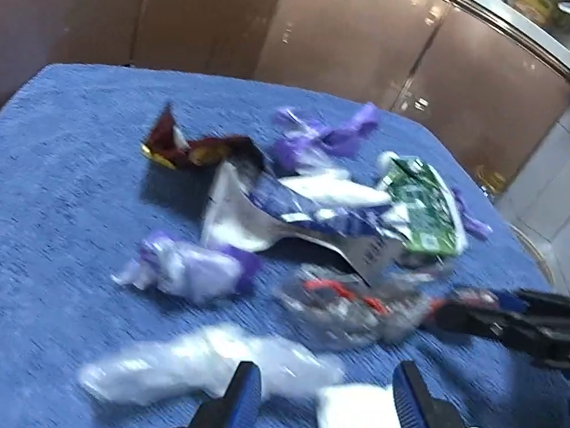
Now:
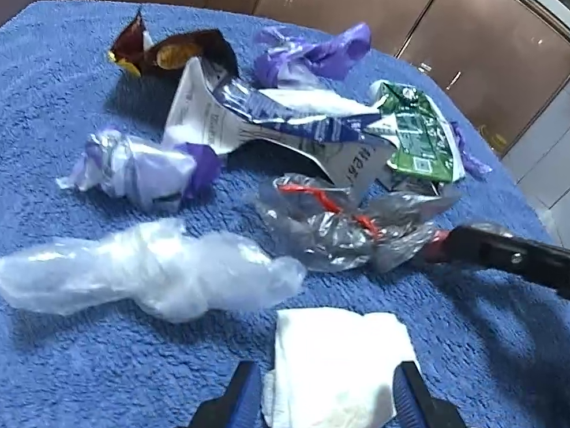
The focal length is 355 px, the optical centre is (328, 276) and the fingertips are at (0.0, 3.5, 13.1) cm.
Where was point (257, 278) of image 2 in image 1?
[308, 375]
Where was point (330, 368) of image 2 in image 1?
out of view
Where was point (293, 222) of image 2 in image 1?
[317, 311]
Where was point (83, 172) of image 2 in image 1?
[139, 273]
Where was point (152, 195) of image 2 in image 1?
[204, 294]
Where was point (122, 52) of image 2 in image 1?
[157, 147]
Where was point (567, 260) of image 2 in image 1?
[537, 332]
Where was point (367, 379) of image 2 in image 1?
out of view
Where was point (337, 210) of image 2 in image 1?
[352, 297]
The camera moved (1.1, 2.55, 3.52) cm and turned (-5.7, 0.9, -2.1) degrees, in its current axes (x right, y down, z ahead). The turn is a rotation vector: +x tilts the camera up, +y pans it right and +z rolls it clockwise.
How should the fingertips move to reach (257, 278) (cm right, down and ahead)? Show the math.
In image 1: (308, 375)
Lens distortion: small
Without the rotation = (308, 375) rotated by (5.7, -0.9, 2.1) degrees = (300, 337)
Parallax in y = 337 − 278 = 59 px
Pixels from centre = 337 − 276 = 61 px
Depth = (focal length × move down − pixels from centre × move ahead) ÷ parallax = (355 × 2.55 − 61 × 3.52) ÷ 59 = (905.25 − 214.72) ÷ 59 = 690.53 ÷ 59 = 11.7 cm
Right of the camera = (x − centre x) × depth ÷ focal length = (257 − 328) × 11.7 ÷ 355 = -2.3 cm
Down from the camera = (y − centre y) × depth ÷ focal length = (278 − 276) × 11.7 ÷ 355 = 0.1 cm
Offset = (right, down, depth) − fingertips = (-2.3, 0.1, 11.7) − (0.0, 3.5, 13.1) = (-2.3, -3.4, -1.4) cm
Between the fingers? no
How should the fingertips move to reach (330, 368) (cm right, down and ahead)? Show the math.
In image 1: out of view, so can't triangulate
Depth by eye ≈ 13.0 cm
Right of the camera = (x − centre x) × depth ÷ focal length = (330 − 328) × 13.0 ÷ 355 = 0.1 cm
Down from the camera = (y − centre y) × depth ÷ focal length = (368 − 276) × 13.0 ÷ 355 = 3.4 cm
Offset = (right, down, depth) − fingertips = (0.1, 3.4, 13.0) − (0.0, 3.5, 13.1) = (0.1, -0.1, -0.1) cm
Between the fingers? yes
